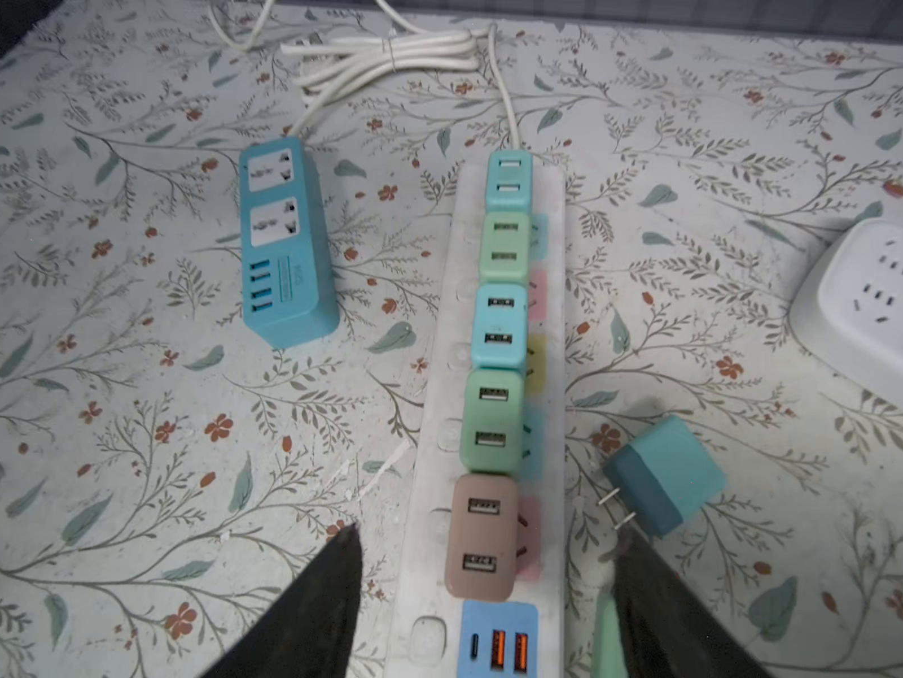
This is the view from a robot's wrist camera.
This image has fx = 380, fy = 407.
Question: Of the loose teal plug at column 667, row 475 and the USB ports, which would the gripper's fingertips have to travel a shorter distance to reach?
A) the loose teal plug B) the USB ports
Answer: B

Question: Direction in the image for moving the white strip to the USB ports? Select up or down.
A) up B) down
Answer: B

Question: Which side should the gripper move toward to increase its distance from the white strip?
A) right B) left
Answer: A

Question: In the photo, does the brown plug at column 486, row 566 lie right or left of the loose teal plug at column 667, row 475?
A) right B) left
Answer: B

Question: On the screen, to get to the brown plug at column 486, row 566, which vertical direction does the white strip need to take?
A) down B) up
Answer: A

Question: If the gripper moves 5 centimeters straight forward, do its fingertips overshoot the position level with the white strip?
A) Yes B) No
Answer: B

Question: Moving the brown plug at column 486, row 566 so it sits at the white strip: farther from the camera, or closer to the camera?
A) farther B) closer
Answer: A

